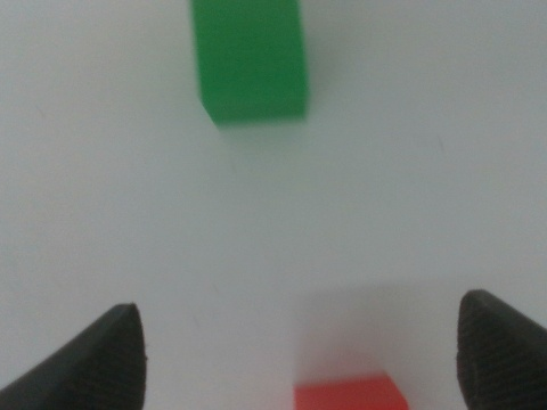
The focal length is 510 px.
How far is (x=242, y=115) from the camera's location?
26.7 cm

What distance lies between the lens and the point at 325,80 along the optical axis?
284 millimetres

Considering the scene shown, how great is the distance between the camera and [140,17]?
11.44 inches

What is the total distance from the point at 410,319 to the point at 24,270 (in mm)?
206

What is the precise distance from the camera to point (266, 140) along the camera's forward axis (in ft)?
0.926

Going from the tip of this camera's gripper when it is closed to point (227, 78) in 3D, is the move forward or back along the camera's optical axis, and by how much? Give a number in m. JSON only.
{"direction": "forward", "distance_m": 0.111}

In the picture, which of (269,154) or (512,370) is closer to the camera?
(512,370)

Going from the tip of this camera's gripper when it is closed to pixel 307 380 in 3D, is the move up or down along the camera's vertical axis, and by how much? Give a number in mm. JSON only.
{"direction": "down", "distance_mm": 62}

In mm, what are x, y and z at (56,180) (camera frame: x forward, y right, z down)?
(284, -116, -13)

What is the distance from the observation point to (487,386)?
0.104 meters

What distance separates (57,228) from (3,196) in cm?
3.4

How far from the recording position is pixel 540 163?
274 mm

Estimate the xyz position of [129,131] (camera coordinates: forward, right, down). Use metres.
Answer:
(0.285, -0.078, -0.040)

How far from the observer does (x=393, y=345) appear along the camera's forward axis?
10.50 inches

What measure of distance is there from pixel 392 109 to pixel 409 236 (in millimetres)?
70

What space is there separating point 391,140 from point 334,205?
4.8cm

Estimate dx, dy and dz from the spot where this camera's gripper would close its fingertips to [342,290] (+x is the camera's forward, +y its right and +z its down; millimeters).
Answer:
(153, 27, 16)

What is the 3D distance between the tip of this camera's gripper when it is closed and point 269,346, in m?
0.159

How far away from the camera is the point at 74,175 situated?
284mm

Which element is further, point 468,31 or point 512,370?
point 468,31

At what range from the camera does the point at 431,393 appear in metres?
0.263

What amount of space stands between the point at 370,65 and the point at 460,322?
7.73 inches

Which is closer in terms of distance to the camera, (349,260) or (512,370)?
(512,370)

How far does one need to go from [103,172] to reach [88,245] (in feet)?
0.131

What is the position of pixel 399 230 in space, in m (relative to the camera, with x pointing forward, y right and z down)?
(0.274, 0.068, 0.014)
